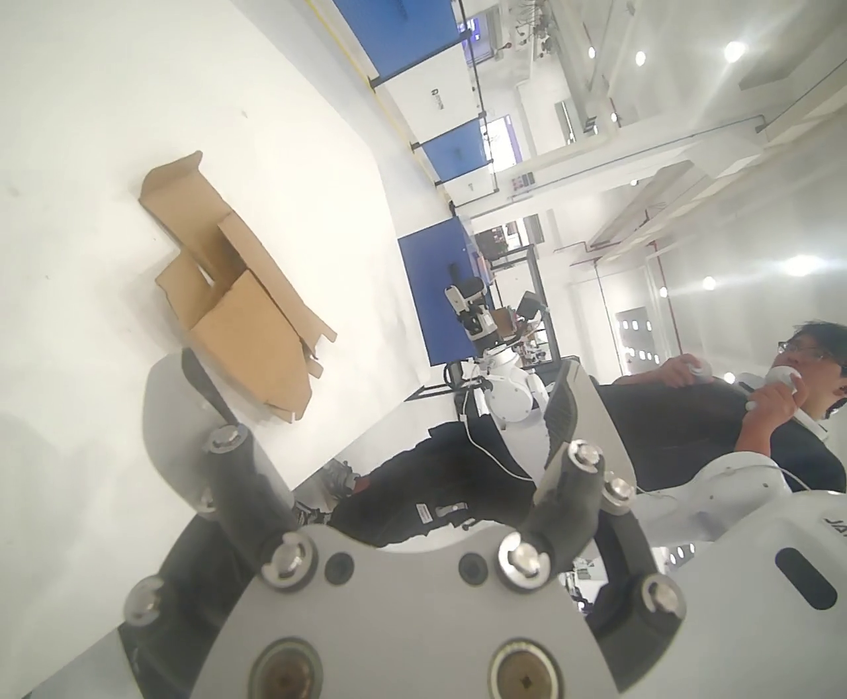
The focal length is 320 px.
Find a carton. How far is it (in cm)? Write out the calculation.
Pixel: (239, 298)
Opposite edges: (145, 178), (309, 399)
Apparent span = √((309 - 145)² + (399 - 178)²) = 275 px
Physical span ≈ 22.7 cm
Distance = focal length × physical span / apparent span = 320 × 22.7 / 275 = 26.4 cm
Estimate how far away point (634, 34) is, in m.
4.060
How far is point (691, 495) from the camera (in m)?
0.491
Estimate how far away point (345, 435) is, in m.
0.398
